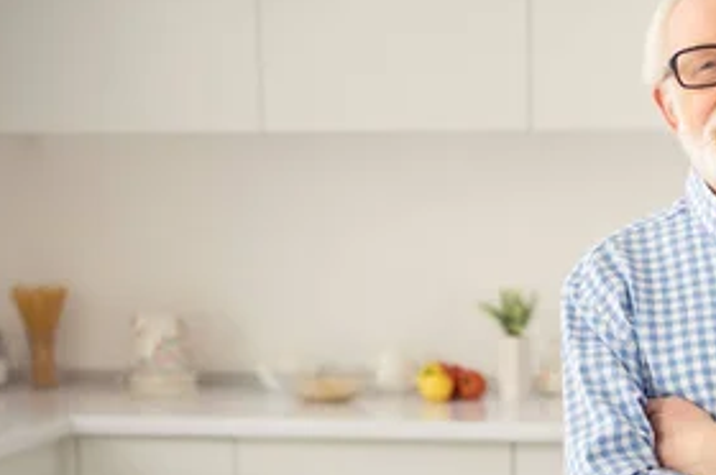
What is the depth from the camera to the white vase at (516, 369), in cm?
421.5
